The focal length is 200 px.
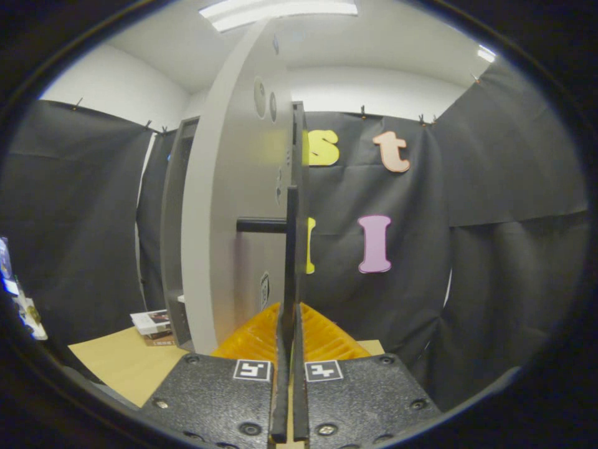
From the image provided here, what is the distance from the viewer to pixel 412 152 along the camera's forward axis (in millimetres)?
909

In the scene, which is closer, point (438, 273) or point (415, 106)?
point (438, 273)

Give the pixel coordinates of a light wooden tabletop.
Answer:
(122, 367)

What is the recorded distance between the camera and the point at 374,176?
917mm

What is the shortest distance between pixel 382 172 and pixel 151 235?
49.70 inches

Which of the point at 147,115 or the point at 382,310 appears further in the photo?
the point at 147,115

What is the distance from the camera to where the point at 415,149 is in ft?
2.955

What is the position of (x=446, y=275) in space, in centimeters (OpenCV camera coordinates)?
(77.2, 29.4, 82.7)

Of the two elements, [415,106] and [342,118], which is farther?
[415,106]

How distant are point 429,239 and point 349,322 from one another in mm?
611

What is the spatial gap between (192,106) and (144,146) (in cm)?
132.2

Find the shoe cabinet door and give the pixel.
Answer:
(235, 187)

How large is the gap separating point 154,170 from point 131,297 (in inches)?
34.61

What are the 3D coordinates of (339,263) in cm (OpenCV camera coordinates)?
(18.5, 20.2, 90.4)

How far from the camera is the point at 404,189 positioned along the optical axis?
884mm

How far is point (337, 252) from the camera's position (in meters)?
0.910

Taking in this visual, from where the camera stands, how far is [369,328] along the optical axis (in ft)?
2.798

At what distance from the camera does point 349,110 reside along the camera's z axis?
146.7cm

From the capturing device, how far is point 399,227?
34.74 inches
